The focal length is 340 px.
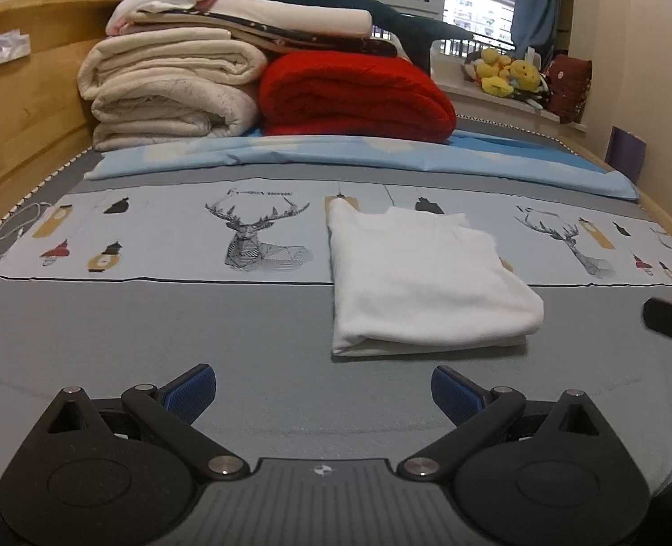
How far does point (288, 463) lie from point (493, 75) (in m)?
1.858

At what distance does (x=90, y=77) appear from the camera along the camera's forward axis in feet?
2.445

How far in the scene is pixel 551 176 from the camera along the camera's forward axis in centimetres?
85.3

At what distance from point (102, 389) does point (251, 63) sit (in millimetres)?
919

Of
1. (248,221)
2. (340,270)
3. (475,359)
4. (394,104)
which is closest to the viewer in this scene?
(475,359)

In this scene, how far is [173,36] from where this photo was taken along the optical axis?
722mm

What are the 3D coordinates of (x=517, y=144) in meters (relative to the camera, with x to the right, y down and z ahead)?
(0.709, -0.510, 1.098)

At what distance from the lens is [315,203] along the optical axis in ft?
2.024

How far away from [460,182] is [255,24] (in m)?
0.754

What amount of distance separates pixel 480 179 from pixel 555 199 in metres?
0.234

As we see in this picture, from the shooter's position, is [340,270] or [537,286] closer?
[340,270]

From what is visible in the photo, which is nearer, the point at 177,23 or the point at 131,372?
the point at 131,372

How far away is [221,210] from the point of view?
577 millimetres

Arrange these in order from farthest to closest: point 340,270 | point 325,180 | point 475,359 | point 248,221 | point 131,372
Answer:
point 325,180 → point 248,221 → point 340,270 → point 475,359 → point 131,372

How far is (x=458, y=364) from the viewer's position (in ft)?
1.126

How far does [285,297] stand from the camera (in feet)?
1.368

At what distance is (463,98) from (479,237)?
1.218 meters

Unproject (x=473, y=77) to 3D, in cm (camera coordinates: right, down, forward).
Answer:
(86.1, -122.3, 169.0)

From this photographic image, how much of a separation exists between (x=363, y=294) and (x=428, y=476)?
30.6cm

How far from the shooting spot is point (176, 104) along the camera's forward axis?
81.2 centimetres

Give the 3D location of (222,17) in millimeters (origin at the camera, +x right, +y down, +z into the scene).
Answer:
(-331, -775, 742)

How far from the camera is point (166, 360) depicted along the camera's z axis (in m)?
0.326

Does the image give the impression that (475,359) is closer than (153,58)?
Yes
